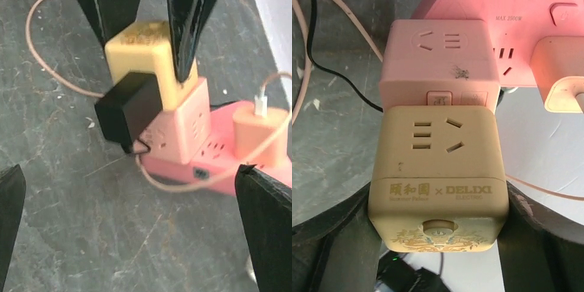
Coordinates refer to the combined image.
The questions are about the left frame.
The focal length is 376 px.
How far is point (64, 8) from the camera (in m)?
0.41
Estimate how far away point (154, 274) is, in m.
0.36
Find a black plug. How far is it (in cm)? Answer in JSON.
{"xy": [127, 121], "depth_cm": 25.6}
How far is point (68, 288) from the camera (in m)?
0.31
